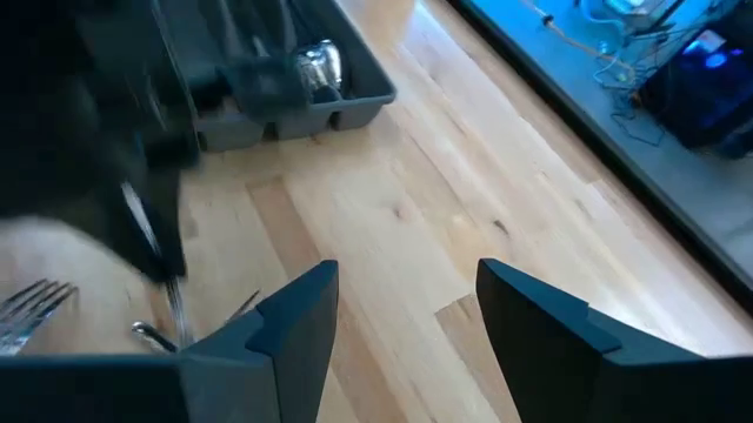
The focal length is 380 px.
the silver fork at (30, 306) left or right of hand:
Left.
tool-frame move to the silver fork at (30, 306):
Left: 21.6 cm, down: 7.4 cm, forward: 9.3 cm.
